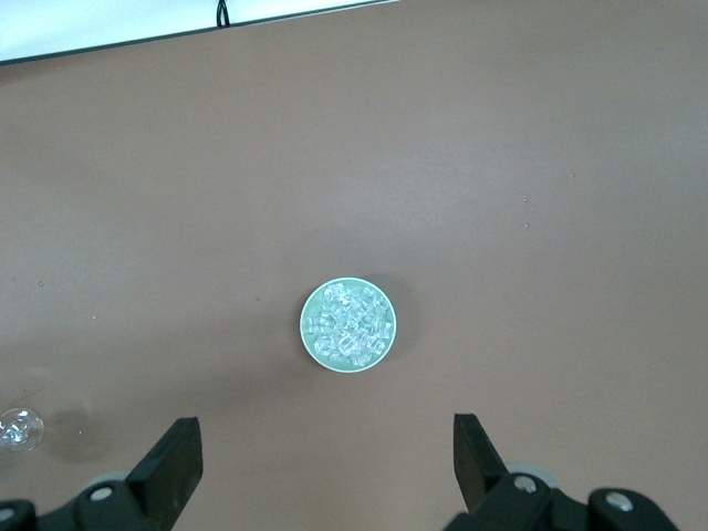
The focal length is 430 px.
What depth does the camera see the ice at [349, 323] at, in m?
About 0.608 m

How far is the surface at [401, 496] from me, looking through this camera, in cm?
About 66.2 cm

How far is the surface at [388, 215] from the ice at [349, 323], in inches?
About 6.7 in

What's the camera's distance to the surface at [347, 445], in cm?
About 65.7 cm

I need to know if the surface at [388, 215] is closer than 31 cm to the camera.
No

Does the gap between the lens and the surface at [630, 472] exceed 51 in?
No

